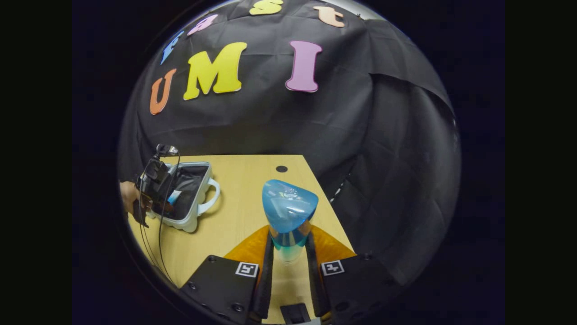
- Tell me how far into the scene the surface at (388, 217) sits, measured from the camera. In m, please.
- I'd say 0.722 m.
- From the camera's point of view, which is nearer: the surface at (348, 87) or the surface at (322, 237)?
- That would be the surface at (322, 237).
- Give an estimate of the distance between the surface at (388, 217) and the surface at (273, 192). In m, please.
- About 0.935 m.
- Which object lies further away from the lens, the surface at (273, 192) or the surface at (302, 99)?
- The surface at (302, 99) lies farther out.
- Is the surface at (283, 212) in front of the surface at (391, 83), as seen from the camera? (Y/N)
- Y
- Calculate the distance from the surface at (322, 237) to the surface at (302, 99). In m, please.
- Roughly 0.753 m in a straight line.
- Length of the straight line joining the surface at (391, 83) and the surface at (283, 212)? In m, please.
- I'd say 0.996 m.
